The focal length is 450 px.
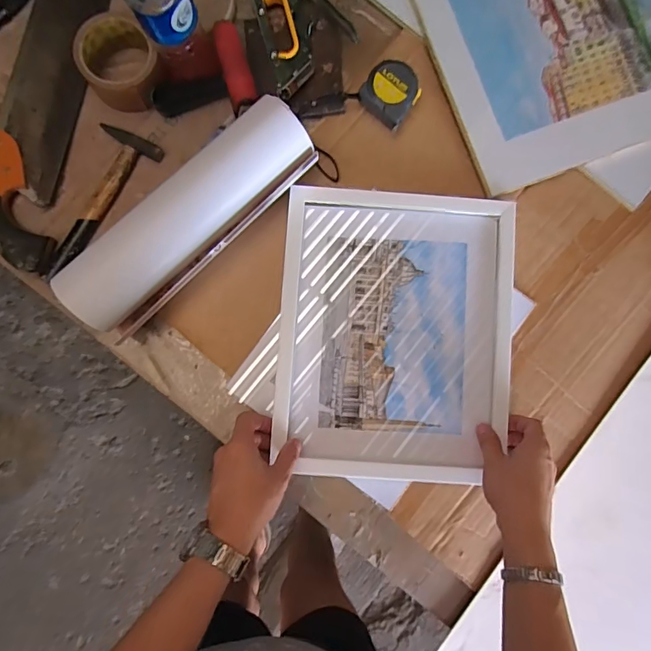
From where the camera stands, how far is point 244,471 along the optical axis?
1.458ft

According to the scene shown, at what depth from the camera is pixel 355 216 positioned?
517 mm

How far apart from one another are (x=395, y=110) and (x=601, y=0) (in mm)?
299

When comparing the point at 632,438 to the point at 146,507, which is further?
the point at 146,507

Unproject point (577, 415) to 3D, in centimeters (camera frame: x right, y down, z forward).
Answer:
(29.9, 10.7, 53.2)

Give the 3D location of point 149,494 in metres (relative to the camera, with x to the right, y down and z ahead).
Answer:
(-0.493, 0.476, 1.280)

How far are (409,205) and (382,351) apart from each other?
0.174 meters

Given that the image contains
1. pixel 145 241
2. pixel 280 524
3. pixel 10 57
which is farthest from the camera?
pixel 280 524

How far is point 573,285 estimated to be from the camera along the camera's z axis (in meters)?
0.542

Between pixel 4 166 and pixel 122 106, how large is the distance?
0.155 meters

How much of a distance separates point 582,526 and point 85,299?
622 millimetres

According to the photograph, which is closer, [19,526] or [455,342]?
[455,342]

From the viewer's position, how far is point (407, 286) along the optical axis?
53.1 centimetres

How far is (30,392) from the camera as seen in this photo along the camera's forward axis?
128.2 cm

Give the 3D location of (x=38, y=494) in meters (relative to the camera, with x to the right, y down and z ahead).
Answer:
(-0.799, 0.473, 1.276)

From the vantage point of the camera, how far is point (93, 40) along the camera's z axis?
534 mm

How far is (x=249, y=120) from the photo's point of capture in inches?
19.37

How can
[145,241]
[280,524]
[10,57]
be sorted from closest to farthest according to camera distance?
[145,241] < [10,57] < [280,524]

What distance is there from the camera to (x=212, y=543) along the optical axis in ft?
1.315

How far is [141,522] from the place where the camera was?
4.140 feet

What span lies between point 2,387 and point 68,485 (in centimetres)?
33.3

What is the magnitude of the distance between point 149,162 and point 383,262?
0.315 m
